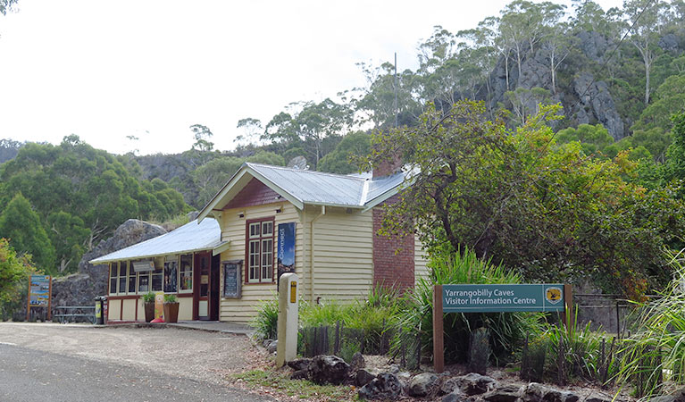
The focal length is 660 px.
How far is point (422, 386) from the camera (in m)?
7.79
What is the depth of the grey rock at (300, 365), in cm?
957.0
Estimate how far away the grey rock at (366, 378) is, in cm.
846.9
